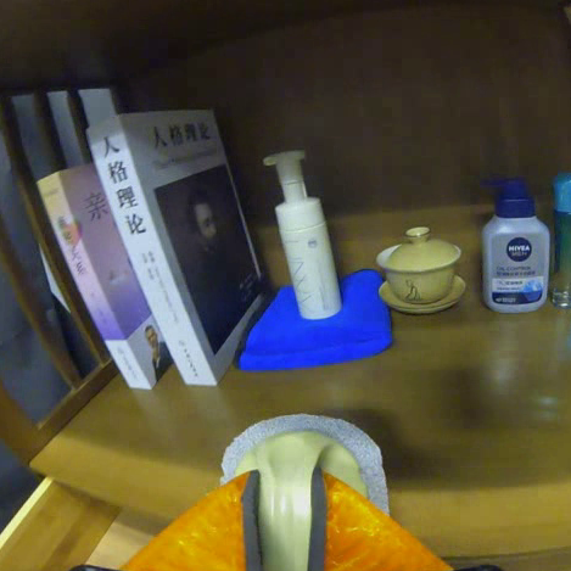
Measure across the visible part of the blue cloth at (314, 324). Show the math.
Physical size: about 12.9 cm
Edge pixels: (246, 339), (386, 309)
Size in pixels = sqrt((386 - 246)^2 + (339 - 309)^2) = 143 px
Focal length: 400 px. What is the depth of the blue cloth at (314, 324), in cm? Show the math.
Depth = focal length * physical size / size in pixels = 400 * 12.9 / 143 = 36.1 cm
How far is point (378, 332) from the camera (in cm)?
32.8
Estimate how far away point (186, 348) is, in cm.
32.8
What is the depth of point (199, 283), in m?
0.33
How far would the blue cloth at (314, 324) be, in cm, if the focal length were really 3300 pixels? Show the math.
Depth = focal length * physical size / size in pixels = 3300 * 12.9 / 143 = 297.7 cm
